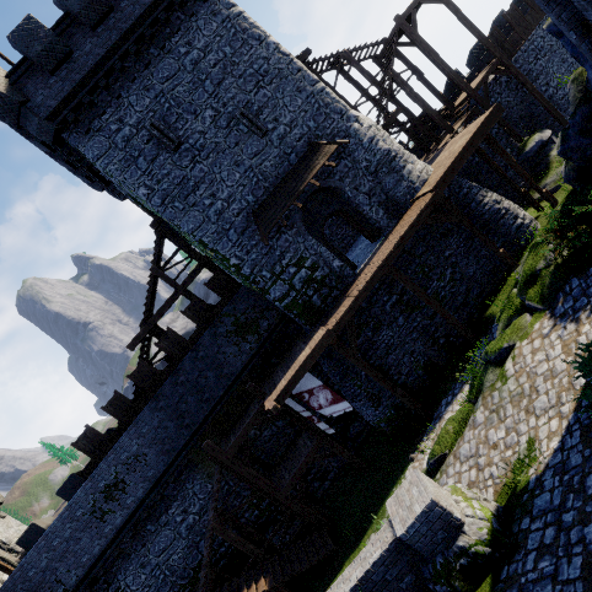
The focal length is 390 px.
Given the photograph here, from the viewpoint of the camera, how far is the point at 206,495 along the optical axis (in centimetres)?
2011

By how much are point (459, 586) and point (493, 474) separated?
341cm

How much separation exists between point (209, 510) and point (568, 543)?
1661cm

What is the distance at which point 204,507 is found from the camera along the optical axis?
20.0m

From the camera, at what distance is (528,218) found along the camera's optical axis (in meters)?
18.9

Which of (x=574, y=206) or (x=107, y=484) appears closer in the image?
(x=574, y=206)

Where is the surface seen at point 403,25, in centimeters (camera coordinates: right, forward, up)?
(618, 2225, 1528)

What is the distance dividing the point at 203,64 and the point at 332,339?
1380cm

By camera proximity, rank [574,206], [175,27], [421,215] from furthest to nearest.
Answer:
[175,27], [421,215], [574,206]

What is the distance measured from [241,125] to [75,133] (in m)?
7.03

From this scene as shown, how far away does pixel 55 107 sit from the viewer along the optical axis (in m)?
17.4

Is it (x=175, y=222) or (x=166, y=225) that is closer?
(x=175, y=222)

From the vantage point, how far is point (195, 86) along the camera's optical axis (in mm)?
18606

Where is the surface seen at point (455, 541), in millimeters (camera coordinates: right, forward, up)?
(2976, 6933, -4554)

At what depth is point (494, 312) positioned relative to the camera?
17607mm

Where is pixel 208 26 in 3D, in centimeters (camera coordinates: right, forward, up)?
(-388, 1871, 1226)

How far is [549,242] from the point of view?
421 inches

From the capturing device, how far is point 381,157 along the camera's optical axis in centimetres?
1937

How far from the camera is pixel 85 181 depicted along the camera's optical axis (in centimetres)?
2578

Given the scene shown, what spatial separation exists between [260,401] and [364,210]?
10.6 m

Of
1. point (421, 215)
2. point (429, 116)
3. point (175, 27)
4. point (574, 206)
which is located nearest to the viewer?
point (574, 206)

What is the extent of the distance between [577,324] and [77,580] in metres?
22.8

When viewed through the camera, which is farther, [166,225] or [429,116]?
[429,116]
